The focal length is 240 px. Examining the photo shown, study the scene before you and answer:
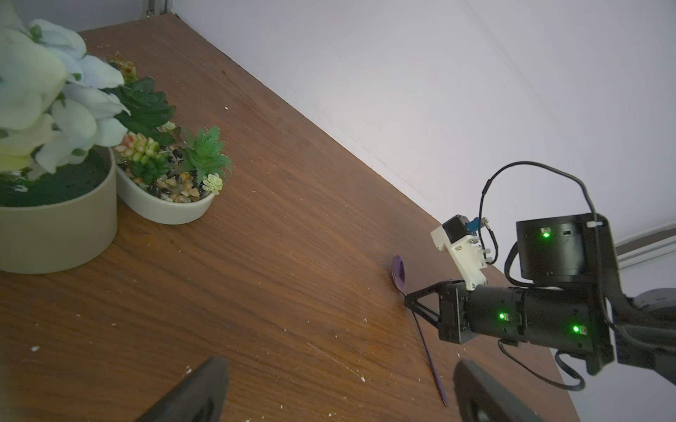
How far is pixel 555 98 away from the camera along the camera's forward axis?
47.8cm

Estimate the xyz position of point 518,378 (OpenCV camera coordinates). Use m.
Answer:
(0.389, 0.309, 0.509)

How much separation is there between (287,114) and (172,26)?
0.830ft

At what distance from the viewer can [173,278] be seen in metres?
0.231

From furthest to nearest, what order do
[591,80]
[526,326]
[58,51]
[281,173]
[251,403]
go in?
[591,80], [281,173], [526,326], [251,403], [58,51]

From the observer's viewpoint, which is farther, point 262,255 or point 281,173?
point 281,173

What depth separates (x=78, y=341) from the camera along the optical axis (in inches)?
6.77

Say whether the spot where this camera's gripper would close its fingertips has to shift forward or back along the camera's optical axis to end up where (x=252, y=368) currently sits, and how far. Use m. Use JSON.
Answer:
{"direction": "forward", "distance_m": 0.134}

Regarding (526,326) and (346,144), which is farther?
(346,144)

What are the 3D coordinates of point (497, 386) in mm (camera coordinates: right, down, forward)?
(50, 48, 75)

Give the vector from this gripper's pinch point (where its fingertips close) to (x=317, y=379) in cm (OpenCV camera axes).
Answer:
(-2.3, 10.9, 16.7)

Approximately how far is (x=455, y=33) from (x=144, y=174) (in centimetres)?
53.2

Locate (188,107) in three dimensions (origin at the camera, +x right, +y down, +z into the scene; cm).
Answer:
(-23.0, -17.0, 36.5)

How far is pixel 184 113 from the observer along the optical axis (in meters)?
0.354

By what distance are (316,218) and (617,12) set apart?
592mm

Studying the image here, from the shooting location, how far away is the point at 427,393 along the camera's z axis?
34.6 cm

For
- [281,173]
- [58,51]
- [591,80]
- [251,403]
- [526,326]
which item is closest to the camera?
[58,51]

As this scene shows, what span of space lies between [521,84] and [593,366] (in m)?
0.482

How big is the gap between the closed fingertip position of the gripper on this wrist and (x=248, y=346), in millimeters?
181

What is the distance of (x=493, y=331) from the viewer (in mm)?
269

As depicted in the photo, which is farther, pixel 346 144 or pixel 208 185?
pixel 346 144

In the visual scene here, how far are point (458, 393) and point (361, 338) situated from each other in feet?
0.837

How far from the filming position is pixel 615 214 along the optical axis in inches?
24.68

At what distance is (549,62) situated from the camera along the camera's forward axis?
0.443m

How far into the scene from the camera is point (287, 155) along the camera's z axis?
45.1cm

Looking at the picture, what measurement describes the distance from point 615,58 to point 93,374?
82.0cm

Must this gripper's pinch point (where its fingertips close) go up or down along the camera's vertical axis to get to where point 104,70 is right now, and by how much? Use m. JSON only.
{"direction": "up", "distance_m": 0.133}
